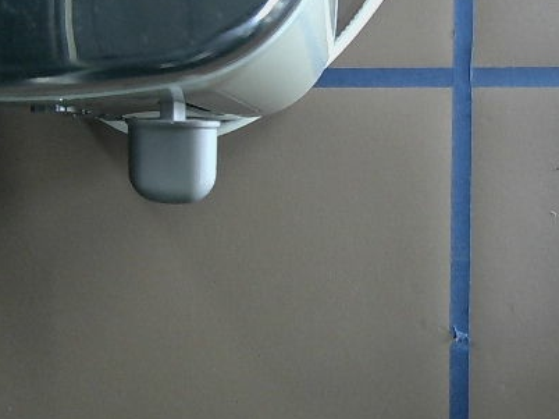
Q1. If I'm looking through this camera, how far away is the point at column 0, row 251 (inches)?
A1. Approx. 13.9 inches

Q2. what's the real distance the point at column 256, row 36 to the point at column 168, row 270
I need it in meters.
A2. Approx. 0.210 meters

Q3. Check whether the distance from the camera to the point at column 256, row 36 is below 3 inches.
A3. No

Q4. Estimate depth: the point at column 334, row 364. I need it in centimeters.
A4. Approx. 34.1 centimeters

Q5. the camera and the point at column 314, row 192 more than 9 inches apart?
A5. Yes

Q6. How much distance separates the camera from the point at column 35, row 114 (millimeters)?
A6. Approx. 345 millimeters

